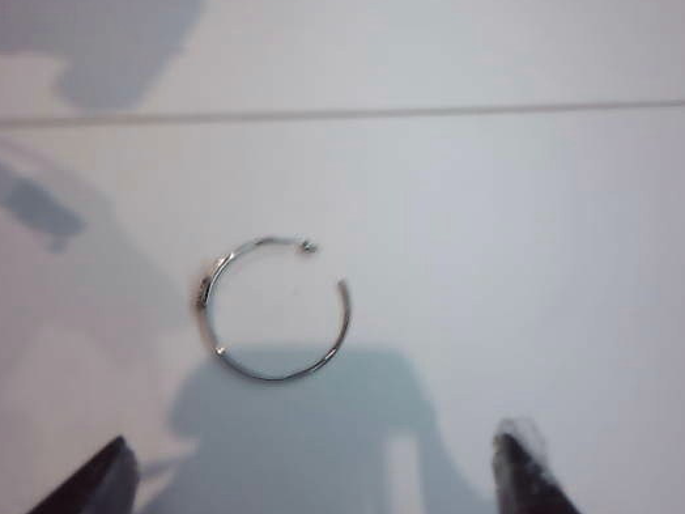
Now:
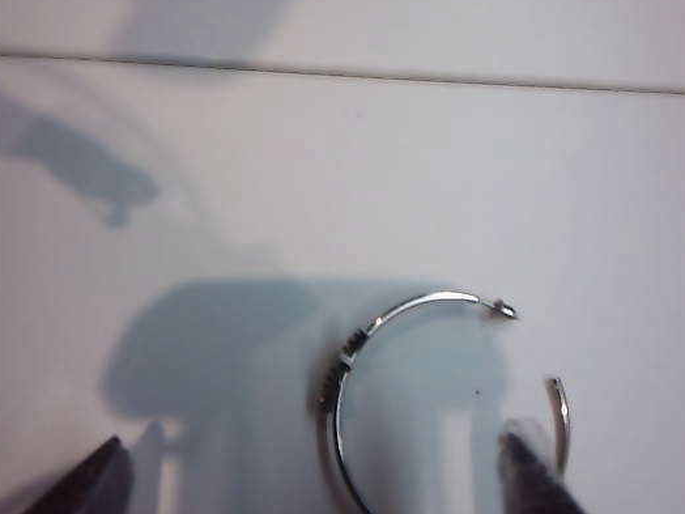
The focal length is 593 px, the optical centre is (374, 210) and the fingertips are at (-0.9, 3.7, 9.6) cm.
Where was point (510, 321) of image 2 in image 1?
[313, 252]
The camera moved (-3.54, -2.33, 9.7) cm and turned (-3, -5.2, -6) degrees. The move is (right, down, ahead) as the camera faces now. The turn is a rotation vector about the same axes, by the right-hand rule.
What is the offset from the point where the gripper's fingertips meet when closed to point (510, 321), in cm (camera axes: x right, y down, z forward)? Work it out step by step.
In image 1: (313, 252)
Lens distortion: small
Corrected for the turn = (313, 252) rotated by (3, 5.2, 6) degrees = (365, 217)
Parallax in x = 365 - 510 = -145 px
Pixels from centre = 365 - 374 = -9 px
Depth = (focal length × move right - pixels from centre × move ahead) / parallax = (593 × (-3.54) - (-9) × 9.7) / (-145) = (-2099.22 - (-87.3)) / (-145) = -2011.92 / (-145) = 13.9 cm
Right of the camera = (x - centre x) × depth / focal length = (510 - 374) × 13.9 / 593 = 3.2 cm
Down from the camera = (y - centre y) × depth / focal length = (321 - 210) × 13.9 / 593 = 2.6 cm
From the fingertips = (right, down, depth) - fingertips = (3.2, 2.6, 13.9) - (-0.9, 3.7, 9.6) = (4.1, -1.1, 4.3) cm
Between the fingers? no
